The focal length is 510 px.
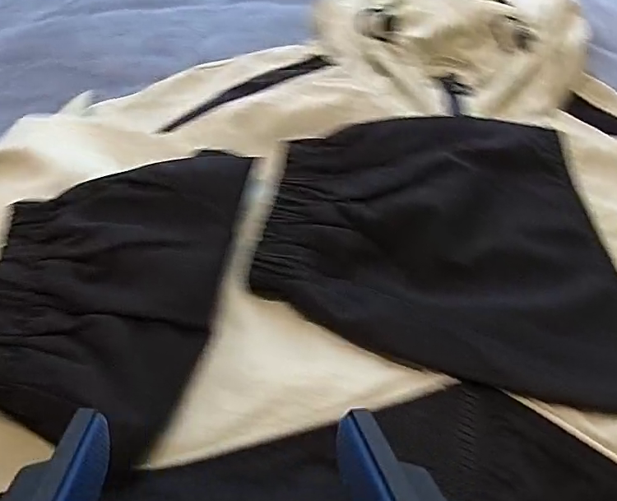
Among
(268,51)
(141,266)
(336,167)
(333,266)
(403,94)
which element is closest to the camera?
(141,266)

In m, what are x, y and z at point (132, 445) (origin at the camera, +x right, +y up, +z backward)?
(-0.066, -0.075, -0.176)

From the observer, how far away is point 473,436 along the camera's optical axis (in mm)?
189

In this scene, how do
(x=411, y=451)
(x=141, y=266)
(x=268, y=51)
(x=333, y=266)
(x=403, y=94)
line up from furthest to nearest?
(x=268, y=51) > (x=403, y=94) > (x=333, y=266) > (x=141, y=266) > (x=411, y=451)

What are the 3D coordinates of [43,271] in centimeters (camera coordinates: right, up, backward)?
(-11.5, -0.8, -20.0)

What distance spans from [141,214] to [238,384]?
94 millimetres

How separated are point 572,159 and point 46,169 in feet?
1.054

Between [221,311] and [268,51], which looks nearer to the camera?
[221,311]

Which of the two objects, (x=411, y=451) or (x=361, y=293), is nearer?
(x=411, y=451)

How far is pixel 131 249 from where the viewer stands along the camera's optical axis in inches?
8.56

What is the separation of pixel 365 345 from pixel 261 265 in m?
0.065

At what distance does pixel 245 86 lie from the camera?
1.150 feet

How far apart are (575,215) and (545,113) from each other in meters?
0.106

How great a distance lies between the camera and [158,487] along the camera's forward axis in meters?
0.171

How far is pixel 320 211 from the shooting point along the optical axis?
268 millimetres

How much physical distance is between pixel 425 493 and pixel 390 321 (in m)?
0.141

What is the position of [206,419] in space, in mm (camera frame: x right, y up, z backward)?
(-40, -68, -195)

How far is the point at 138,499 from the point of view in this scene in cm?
16.7

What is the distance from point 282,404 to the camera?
7.83 inches

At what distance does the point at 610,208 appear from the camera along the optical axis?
0.267 m

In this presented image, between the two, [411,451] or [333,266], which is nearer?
[411,451]

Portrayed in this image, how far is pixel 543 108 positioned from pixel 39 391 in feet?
1.177

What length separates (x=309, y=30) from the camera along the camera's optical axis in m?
0.430
